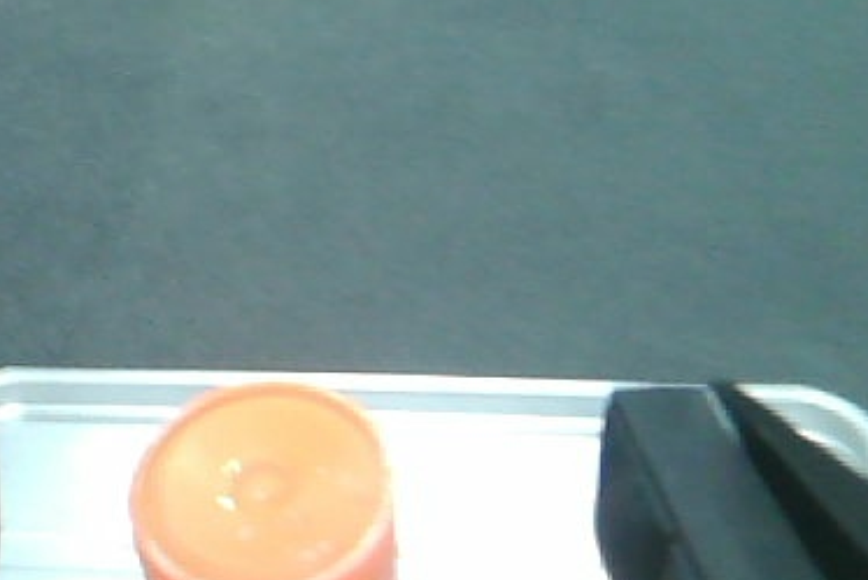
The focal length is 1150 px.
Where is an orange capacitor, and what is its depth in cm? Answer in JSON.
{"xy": [261, 501], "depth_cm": 18.2}
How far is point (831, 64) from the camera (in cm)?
40.3
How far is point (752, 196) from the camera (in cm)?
35.0
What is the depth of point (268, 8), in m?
0.463
